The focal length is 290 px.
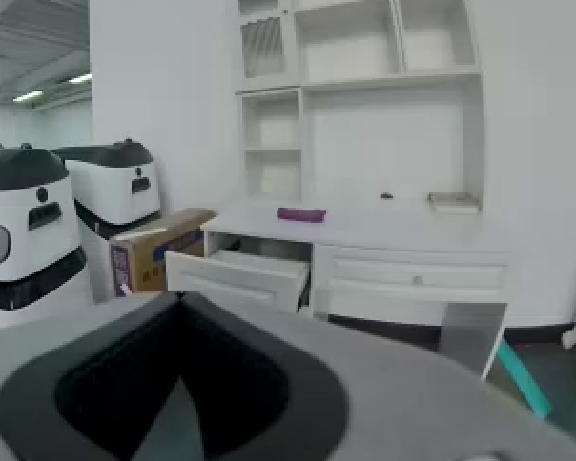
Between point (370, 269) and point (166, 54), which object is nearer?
point (370, 269)

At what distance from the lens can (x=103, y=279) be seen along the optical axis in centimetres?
116.5

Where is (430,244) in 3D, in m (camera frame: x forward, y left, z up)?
(0.845, -0.396, -0.051)

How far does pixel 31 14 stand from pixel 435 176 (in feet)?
11.216

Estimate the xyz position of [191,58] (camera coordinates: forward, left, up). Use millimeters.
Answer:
(1340, 489, 949)

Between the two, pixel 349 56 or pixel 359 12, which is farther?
pixel 349 56

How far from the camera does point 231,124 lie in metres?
1.414

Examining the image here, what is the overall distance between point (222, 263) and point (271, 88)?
2.454ft

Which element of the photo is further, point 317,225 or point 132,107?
point 132,107

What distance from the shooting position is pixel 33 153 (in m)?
0.667

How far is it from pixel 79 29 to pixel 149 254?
293.1 centimetres

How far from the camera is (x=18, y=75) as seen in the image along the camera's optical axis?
9.138 feet

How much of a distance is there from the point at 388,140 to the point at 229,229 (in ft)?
2.725

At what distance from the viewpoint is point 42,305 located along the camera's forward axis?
756mm

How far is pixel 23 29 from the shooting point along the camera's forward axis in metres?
1.631

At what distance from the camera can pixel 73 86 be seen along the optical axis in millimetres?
3259

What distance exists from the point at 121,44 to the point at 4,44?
234.6 cm

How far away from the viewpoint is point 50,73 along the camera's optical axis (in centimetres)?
291.3

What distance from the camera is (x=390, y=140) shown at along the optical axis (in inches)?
51.20

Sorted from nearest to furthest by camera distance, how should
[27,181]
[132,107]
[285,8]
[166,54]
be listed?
[27,181] < [285,8] < [166,54] < [132,107]

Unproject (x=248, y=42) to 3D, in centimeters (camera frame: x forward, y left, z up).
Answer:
(105.1, 12.2, 78.2)

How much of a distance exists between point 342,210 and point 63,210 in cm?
105.1

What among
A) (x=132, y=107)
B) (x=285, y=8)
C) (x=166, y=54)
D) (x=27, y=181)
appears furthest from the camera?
(x=132, y=107)
